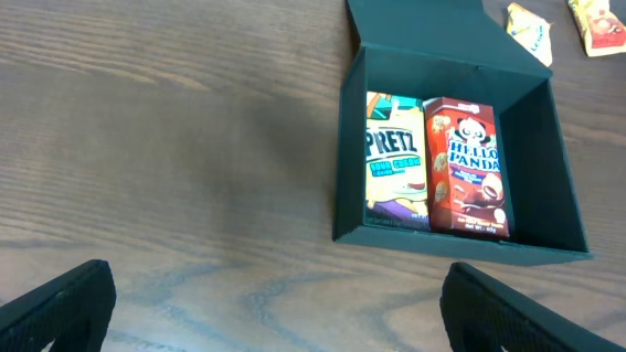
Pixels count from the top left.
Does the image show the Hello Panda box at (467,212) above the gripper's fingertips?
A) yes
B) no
A
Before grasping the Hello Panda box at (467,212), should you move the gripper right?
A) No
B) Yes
B
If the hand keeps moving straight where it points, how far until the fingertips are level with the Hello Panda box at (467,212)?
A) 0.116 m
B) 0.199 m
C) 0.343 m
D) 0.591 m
B
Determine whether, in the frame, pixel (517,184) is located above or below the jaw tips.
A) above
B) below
A
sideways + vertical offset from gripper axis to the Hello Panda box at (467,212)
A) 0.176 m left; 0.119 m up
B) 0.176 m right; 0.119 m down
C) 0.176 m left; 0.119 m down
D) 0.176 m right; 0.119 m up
B
